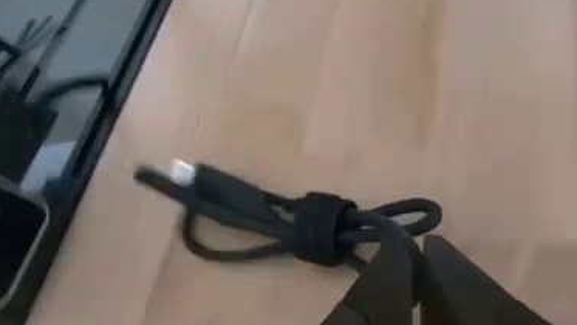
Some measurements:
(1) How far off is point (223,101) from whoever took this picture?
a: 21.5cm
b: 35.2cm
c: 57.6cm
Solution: a
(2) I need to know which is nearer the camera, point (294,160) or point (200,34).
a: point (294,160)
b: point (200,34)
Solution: a
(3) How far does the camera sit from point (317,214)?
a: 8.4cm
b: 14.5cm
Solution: b
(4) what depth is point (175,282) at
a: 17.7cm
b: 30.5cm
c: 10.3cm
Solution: a
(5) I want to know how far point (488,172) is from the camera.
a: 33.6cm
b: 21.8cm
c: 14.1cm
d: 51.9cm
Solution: c
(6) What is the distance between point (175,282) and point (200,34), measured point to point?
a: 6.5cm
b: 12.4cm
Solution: b
